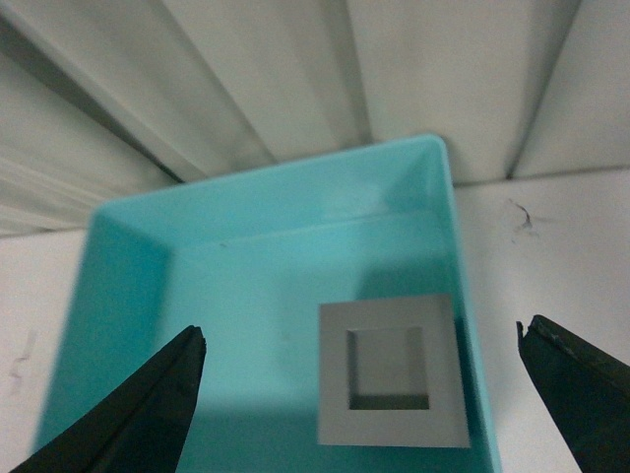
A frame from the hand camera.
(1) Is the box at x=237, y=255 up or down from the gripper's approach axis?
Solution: down
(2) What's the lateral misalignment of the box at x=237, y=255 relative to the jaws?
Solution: 0.092 m to the left
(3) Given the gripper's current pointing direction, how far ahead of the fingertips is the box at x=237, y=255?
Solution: around 0.279 m
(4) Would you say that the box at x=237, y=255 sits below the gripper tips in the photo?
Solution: no
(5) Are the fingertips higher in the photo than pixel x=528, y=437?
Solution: yes
